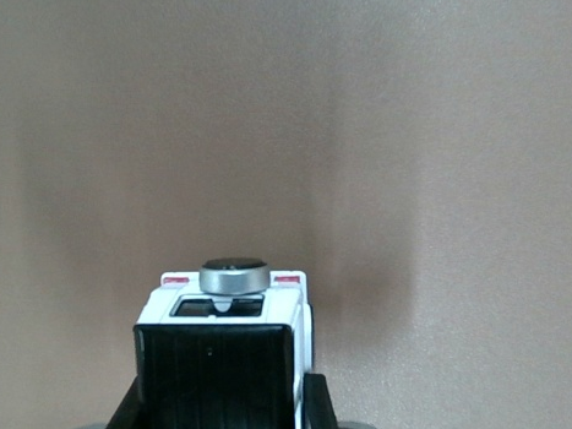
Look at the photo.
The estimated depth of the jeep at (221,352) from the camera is 122 mm.
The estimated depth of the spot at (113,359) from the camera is 179 mm.
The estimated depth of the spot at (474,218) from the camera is 166 mm.
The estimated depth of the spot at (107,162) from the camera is 173 mm.
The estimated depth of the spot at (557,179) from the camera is 163 mm.
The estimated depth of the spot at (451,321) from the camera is 169 mm.
